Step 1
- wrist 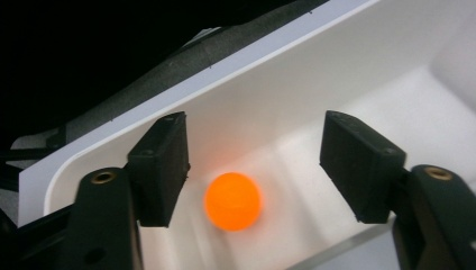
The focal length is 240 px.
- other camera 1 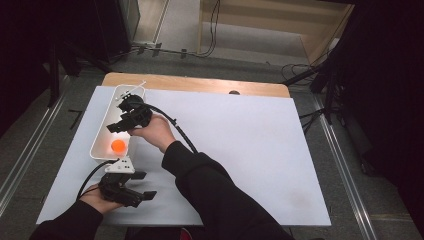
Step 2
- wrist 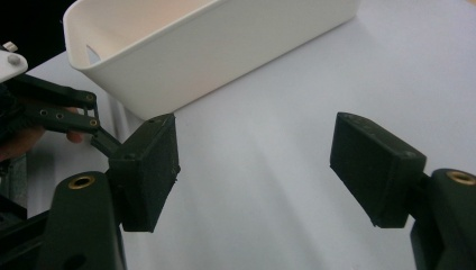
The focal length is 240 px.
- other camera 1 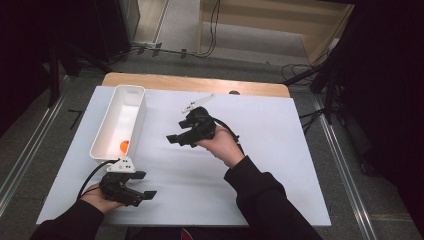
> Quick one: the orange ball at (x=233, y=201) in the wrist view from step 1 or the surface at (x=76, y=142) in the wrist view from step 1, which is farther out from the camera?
surface at (x=76, y=142) in the wrist view from step 1
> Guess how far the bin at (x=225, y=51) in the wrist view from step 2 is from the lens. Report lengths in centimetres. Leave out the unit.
22.4
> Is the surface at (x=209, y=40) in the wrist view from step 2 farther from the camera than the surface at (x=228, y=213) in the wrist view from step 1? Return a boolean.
True
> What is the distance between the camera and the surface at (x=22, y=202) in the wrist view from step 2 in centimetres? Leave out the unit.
25.4
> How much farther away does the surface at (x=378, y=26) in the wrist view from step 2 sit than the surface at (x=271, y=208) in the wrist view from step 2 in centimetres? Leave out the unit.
6.3
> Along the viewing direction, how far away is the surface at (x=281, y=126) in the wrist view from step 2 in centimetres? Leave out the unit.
23.0
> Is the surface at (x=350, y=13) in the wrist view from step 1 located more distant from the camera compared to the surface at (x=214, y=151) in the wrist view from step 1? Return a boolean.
False
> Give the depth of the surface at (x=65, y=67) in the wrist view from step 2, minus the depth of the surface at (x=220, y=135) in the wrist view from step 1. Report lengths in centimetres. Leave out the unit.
17.1
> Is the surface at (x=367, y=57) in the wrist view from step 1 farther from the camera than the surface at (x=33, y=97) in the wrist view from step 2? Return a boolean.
False
